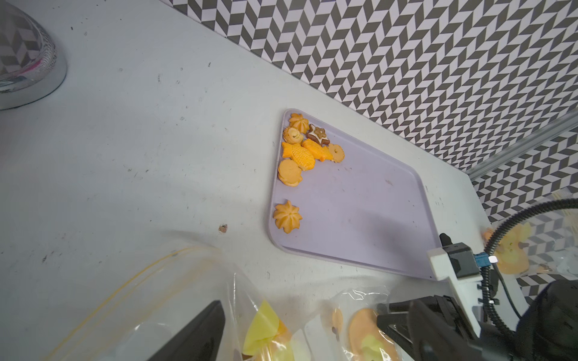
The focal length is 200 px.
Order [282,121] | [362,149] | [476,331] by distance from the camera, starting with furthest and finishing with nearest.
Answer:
[362,149] > [282,121] > [476,331]

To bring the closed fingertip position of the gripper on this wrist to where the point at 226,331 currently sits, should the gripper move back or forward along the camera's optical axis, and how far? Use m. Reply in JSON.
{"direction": "forward", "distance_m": 0.112}

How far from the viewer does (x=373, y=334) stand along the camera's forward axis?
284mm

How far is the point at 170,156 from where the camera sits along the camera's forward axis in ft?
0.85

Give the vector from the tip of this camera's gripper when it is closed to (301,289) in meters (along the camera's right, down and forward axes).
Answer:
(-0.003, 0.070, 0.169)

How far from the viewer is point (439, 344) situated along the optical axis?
6.9cm

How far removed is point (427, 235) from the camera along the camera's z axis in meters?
0.47

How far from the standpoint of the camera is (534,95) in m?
0.54

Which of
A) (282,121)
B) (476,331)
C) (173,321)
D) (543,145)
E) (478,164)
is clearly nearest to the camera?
(173,321)

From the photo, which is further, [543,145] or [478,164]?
[478,164]

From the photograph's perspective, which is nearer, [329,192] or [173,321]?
[173,321]

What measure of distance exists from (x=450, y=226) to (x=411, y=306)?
1.884 ft

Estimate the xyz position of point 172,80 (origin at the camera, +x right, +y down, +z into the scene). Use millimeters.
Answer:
(-208, -164, 318)

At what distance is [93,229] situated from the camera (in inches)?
7.56

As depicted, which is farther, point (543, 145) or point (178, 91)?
point (543, 145)

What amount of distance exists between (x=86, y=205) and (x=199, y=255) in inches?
4.53

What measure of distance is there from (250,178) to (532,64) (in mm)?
700

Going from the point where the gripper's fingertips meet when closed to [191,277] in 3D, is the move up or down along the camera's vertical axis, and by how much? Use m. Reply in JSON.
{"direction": "down", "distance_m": 0.035}

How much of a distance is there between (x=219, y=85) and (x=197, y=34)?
0.13 meters

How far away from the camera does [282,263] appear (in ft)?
0.88

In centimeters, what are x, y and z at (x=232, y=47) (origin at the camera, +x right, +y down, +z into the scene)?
(-15.2, -28.9, 43.0)

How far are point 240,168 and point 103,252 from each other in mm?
172

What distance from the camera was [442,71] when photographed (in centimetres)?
49.8

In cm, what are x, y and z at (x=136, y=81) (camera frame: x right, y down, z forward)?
(-23.7, -14.6, 28.6)

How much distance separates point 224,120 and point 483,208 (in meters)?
0.90

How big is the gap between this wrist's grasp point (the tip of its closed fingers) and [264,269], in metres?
0.17

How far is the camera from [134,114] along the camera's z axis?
263 millimetres
